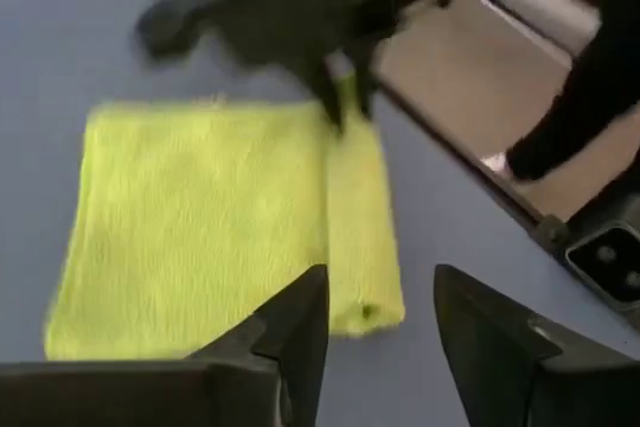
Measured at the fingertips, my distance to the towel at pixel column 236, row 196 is 14.0 centimeters.
